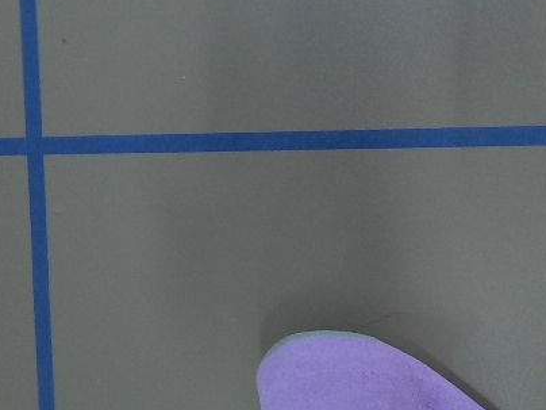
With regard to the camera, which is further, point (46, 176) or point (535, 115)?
point (46, 176)

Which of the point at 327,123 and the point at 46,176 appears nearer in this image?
the point at 327,123

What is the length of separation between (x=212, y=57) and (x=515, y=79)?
0.522 ft

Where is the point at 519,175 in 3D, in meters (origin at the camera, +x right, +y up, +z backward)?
(0.126, 0.016, -0.311)

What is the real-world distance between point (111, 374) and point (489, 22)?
282 mm

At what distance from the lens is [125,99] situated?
35.7 centimetres

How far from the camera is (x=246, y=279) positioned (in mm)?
346

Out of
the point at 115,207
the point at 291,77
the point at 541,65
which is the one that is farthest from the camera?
the point at 115,207

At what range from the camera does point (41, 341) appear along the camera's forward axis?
0.375 meters

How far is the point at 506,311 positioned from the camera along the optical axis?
12.42 inches

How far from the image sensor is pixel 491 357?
0.318 metres

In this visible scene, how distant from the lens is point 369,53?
0.326 m

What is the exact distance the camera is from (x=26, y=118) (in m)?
0.370

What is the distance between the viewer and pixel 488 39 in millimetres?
312

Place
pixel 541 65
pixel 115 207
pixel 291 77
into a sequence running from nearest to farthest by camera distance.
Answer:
pixel 541 65
pixel 291 77
pixel 115 207

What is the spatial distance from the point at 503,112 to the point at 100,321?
249 mm

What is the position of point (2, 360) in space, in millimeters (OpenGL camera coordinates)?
(-158, -92, -381)

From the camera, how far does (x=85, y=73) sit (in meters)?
0.361

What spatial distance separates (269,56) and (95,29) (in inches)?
3.88

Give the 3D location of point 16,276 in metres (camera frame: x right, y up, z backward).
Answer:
(-0.147, -0.042, -0.376)

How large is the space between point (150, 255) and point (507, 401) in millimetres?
211

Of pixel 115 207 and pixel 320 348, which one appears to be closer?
pixel 320 348

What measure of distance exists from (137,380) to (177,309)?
49 mm
